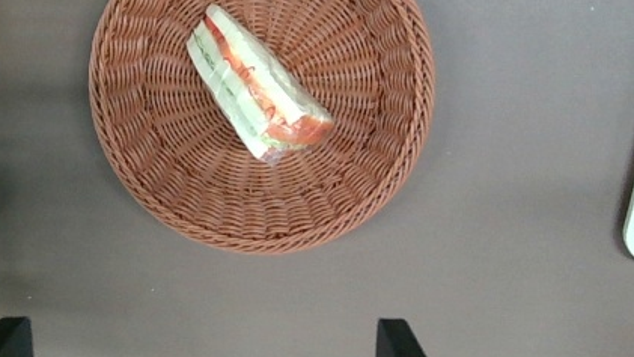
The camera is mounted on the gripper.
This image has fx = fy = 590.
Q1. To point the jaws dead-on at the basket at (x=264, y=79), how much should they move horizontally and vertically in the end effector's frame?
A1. right by 2.3 centimetres and up by 5.1 centimetres

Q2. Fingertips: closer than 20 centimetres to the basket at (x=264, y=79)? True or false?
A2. false

